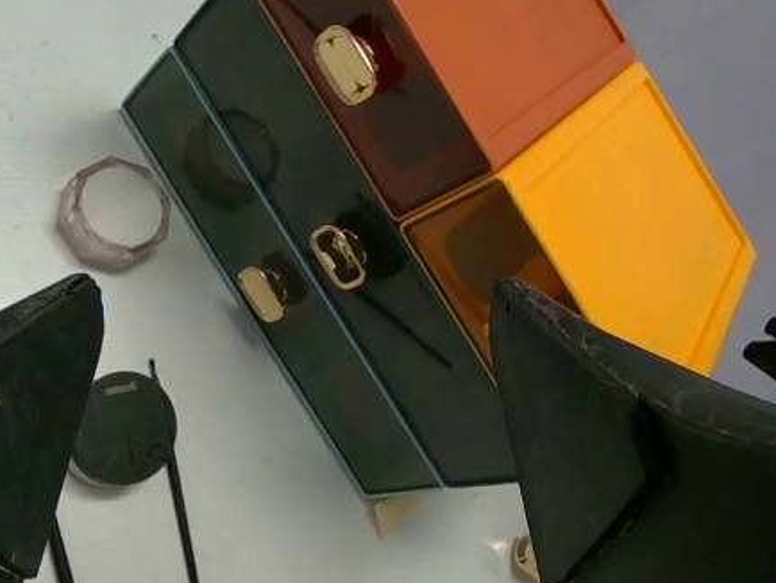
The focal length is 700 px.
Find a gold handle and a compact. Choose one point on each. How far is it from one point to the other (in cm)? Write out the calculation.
Gold handle: at (337, 247), depth ≈ 40.0 cm
Compact: at (126, 439), depth ≈ 38.7 cm
Offset in the image plane ≈ 15.7 cm
Depth offset = 40.0 - 38.7 = 1.3 cm
Straight-line distance = sqrt(offset in the image plane^2 + depth offset^2) = sqrt(15.7^2 + 1.3^2) = 15.8 cm
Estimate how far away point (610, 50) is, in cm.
46.5
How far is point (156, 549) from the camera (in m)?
0.400
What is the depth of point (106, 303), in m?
0.437
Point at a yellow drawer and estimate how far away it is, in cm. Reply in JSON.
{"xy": [607, 215], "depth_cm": 38.1}
